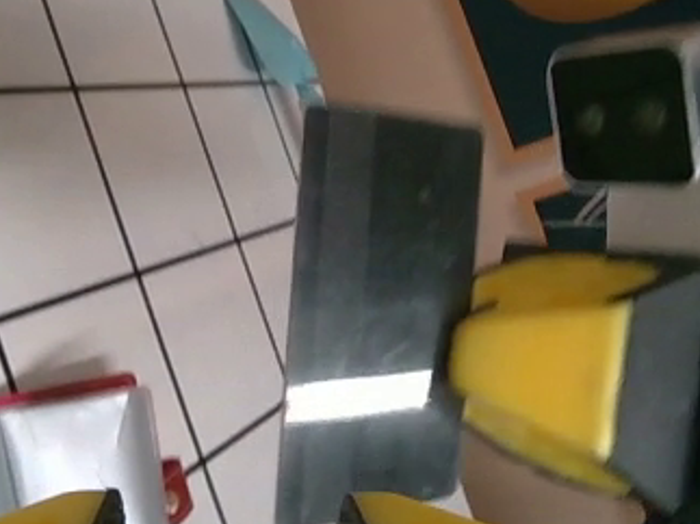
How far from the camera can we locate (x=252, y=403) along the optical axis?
483 millimetres

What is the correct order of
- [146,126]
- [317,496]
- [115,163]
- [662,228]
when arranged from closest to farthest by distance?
[317,496] → [662,228] → [115,163] → [146,126]

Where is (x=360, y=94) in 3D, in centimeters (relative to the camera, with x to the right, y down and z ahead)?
(0.8, -14.4, 73.8)

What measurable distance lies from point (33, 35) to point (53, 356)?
16.2 centimetres

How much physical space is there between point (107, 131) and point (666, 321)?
310 mm

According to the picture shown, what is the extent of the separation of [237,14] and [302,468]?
0.467m

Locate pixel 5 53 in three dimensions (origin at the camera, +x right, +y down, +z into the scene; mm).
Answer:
(-162, -99, 381)

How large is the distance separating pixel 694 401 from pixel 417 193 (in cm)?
9.2

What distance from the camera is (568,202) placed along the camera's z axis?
69.8cm

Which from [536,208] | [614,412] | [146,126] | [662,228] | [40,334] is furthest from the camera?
[536,208]

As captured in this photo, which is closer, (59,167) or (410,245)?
(410,245)

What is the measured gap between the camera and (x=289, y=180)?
0.594 meters

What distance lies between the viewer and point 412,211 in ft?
0.605

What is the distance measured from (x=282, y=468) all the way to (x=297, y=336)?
0.026 metres

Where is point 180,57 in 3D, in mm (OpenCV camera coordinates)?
(-104, -126, 515)

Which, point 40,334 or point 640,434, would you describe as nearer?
point 640,434

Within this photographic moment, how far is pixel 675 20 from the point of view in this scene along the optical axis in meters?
0.649

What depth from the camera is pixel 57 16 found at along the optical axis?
42.2 cm

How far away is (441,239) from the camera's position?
0.629ft

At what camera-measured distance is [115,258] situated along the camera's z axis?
41.4 centimetres

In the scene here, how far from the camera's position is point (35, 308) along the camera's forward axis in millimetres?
359

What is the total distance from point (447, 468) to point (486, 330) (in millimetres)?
33

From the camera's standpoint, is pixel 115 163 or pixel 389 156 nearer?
pixel 389 156
